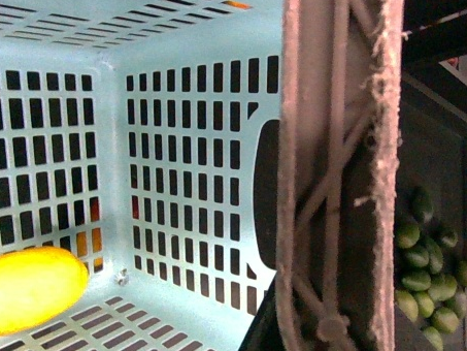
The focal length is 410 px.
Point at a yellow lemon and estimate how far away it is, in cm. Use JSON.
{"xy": [19, 290], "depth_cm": 27.4}
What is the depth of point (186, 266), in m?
0.343
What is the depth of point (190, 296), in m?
0.337
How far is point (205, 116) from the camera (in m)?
0.306
